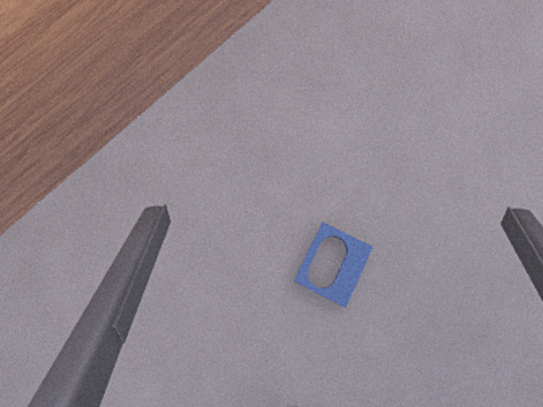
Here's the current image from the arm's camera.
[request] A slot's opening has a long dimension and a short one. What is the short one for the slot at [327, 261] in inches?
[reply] Roughly 1.1 in.
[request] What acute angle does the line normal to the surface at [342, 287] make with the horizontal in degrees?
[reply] Roughly 89 degrees.
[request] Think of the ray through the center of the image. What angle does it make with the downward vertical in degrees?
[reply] Roughly 11 degrees.
